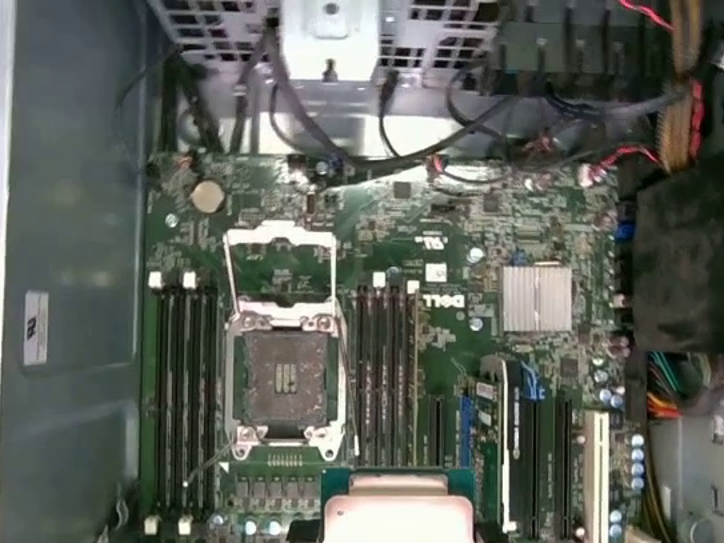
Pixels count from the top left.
<question>Does the finned silver heatsink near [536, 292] lie within pixel columns width / 2 to width?</question>
<answer>Yes</answer>
<question>Of the two upright gridlines in a rule-of-thirds overlay, which one, right or left, is closer to the finned silver heatsink?</question>
<answer>Right</answer>
